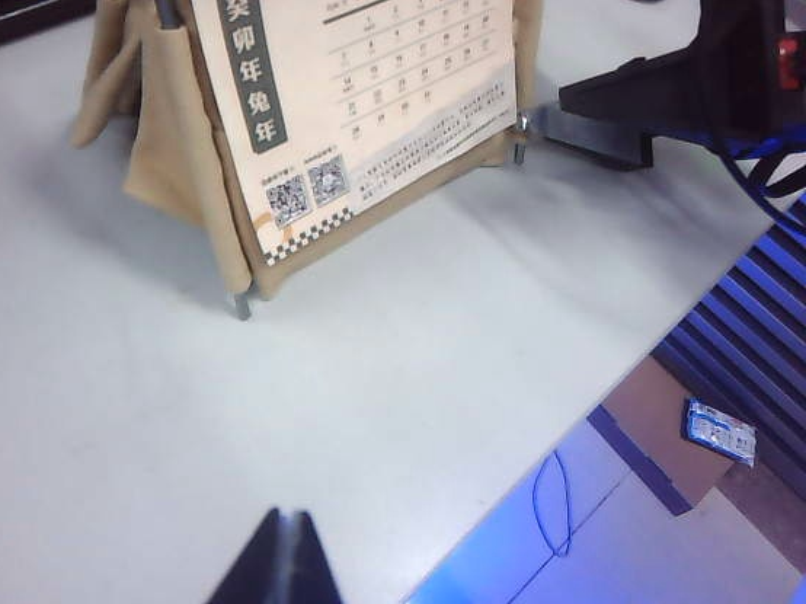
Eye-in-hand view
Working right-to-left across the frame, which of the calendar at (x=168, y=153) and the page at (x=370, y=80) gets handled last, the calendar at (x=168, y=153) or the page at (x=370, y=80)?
The calendar.
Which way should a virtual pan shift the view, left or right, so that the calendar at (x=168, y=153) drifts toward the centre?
Left.
